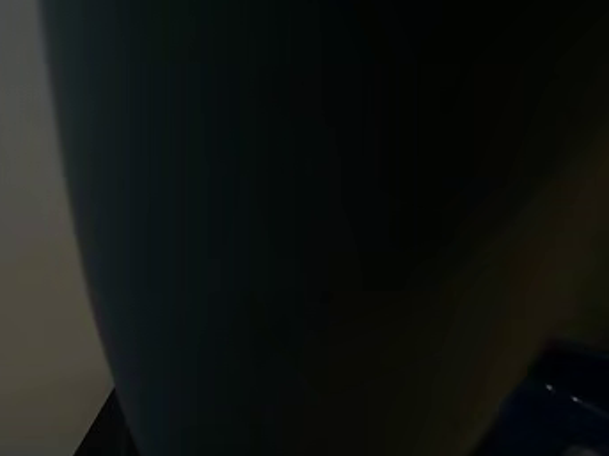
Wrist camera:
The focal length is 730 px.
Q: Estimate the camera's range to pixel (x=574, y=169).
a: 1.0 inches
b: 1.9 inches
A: b
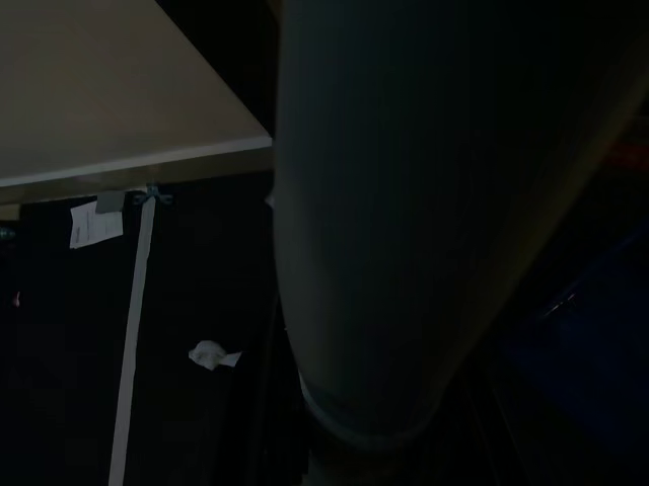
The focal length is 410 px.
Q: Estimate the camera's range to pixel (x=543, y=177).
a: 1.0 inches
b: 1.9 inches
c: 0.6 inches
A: b
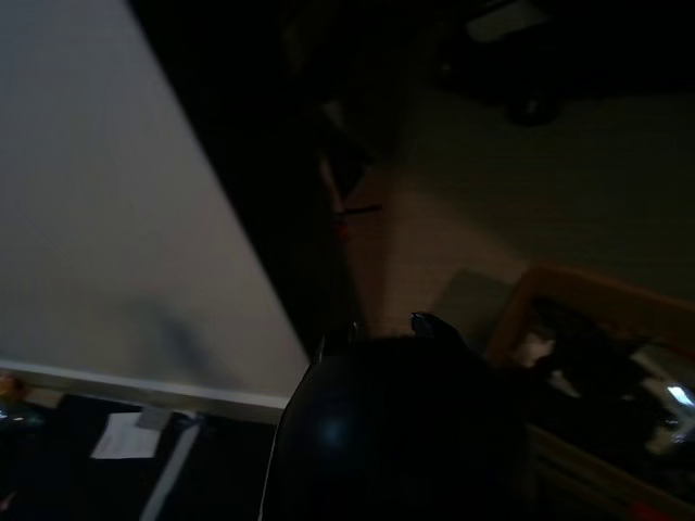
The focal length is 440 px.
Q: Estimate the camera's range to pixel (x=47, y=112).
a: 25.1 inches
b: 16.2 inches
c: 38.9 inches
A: b
